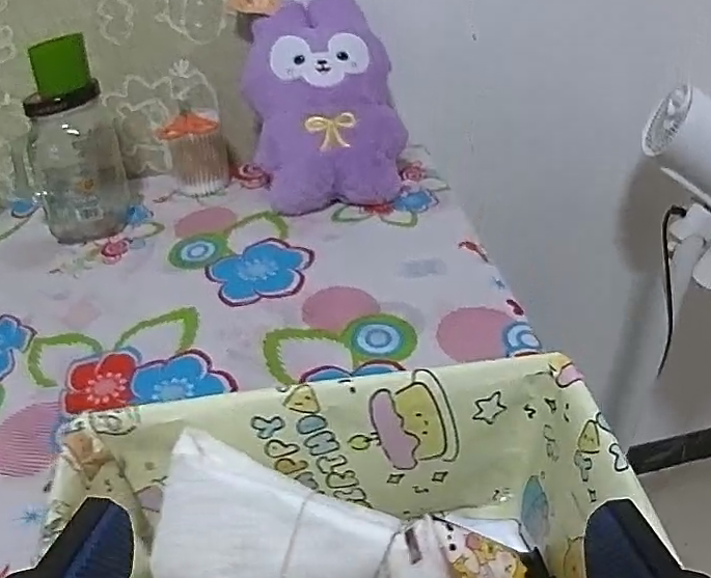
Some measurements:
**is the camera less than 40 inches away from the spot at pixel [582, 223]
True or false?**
True

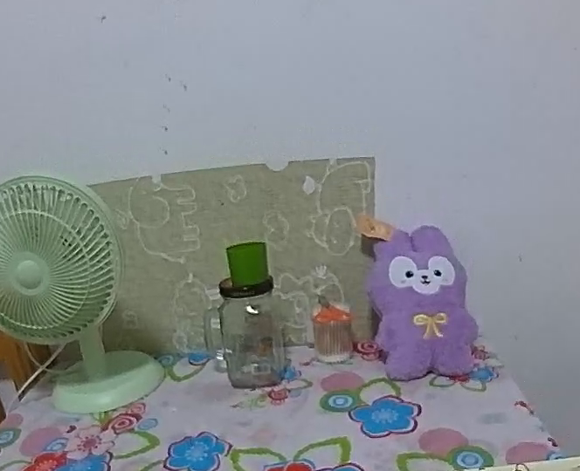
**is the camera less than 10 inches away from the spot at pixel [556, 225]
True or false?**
False

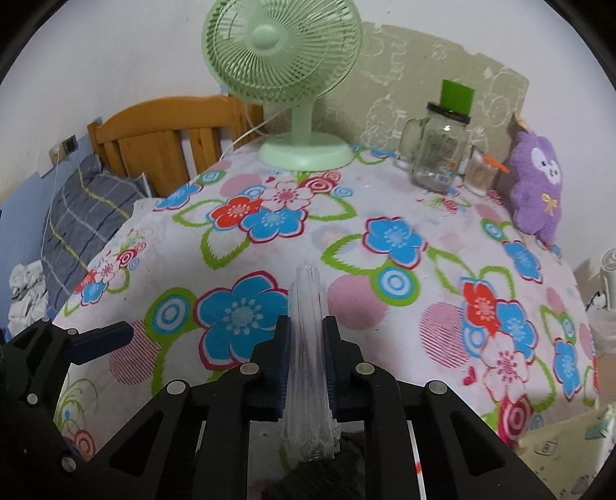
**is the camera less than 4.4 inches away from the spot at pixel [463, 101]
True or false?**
False

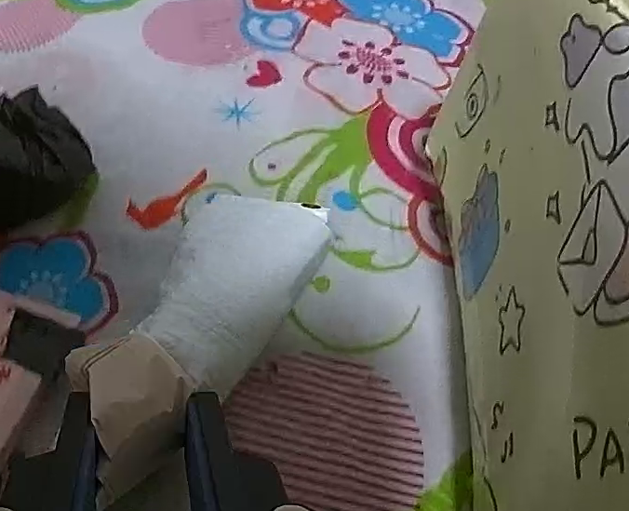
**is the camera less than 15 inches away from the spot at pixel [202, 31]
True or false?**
True

